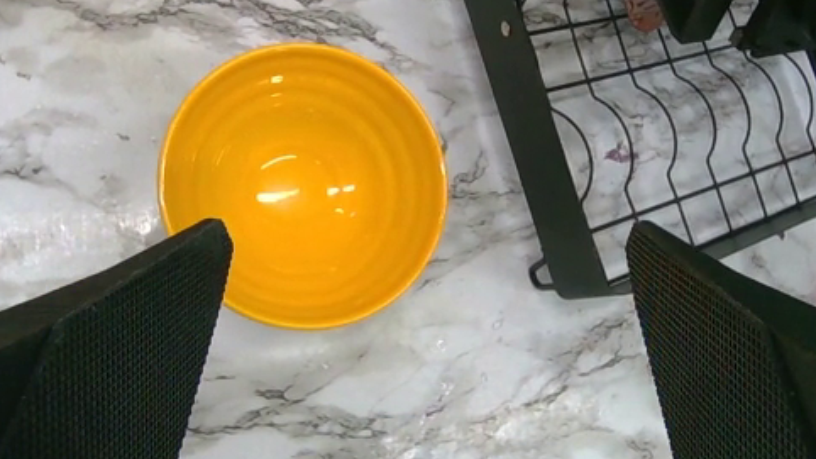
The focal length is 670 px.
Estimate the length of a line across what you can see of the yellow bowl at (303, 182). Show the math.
Actual size ≈ 12.6 cm
Edges: (215, 68), (397, 299)
Size in pixels = √((397 − 215)² + (299 − 68)²) = 294 px
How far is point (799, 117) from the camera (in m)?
0.520
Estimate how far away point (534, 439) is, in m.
0.379
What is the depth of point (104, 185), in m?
0.323
